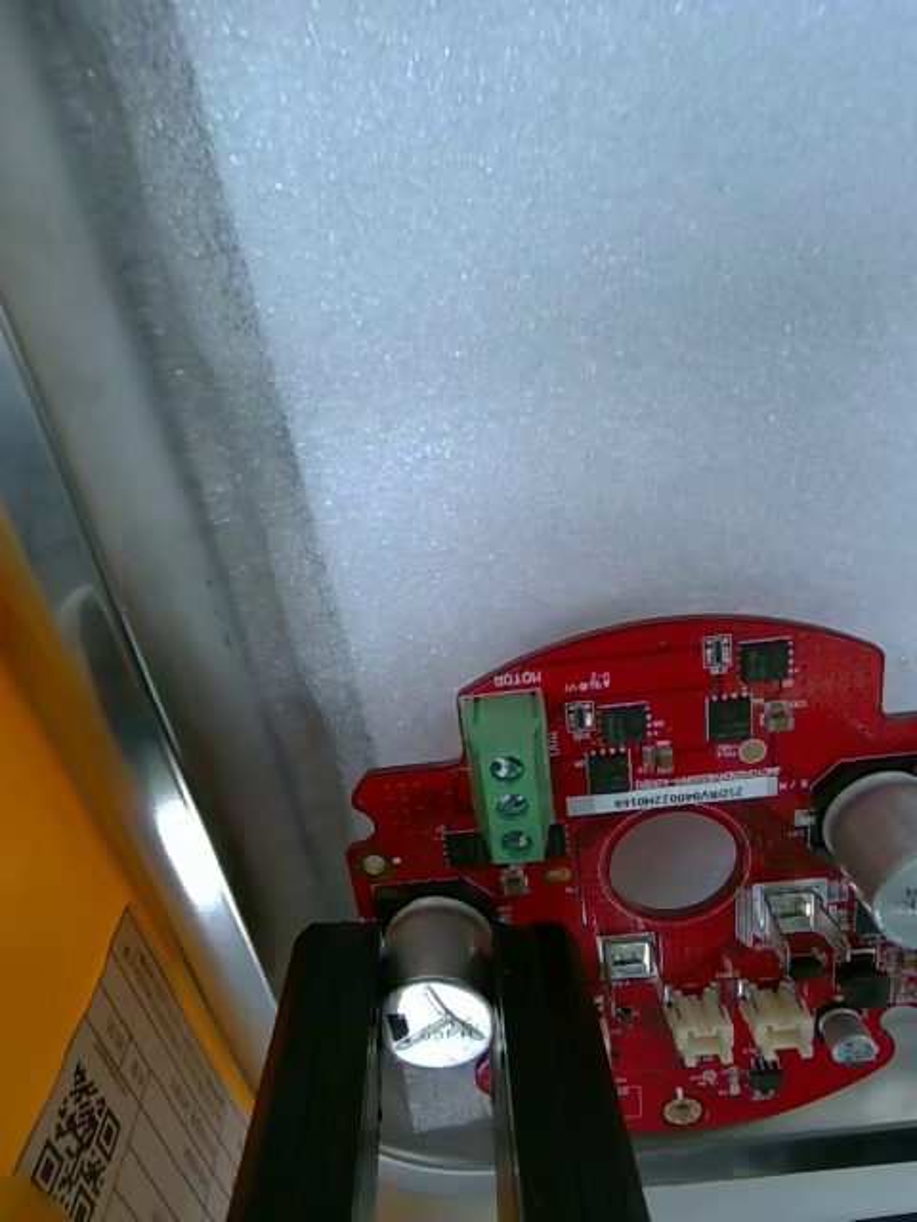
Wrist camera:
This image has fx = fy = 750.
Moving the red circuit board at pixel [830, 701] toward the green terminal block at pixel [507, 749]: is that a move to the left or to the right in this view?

left

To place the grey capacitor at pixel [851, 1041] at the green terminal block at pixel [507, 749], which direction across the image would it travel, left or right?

left

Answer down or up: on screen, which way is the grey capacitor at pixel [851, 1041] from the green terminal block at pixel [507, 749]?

down

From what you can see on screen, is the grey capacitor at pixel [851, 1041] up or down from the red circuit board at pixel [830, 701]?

down

